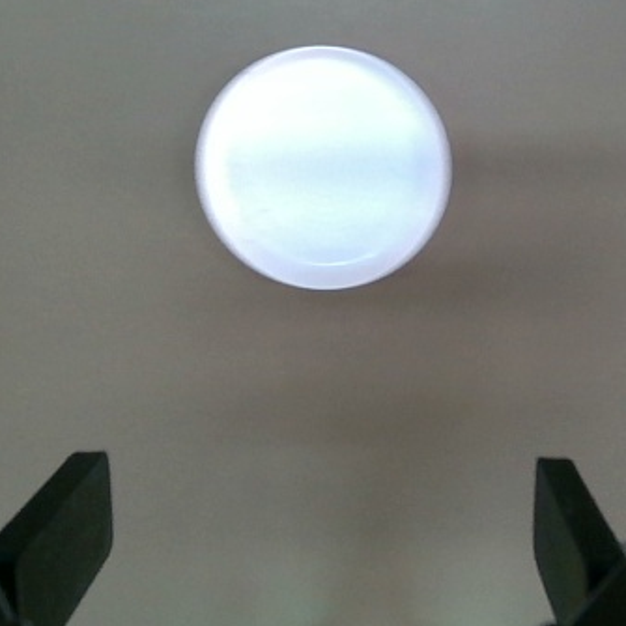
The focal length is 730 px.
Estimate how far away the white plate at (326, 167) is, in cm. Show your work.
Real span ≈ 19.3 cm
Opposite edges: (195, 169), (451, 169)
Span in the image = 451 - 195 = 256 px
Distance from the camera = focal length · real span / span in the image = 730 · 19.3 / 256 = 55.0 cm
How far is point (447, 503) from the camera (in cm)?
62.4
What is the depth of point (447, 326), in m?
0.587
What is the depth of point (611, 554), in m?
0.115
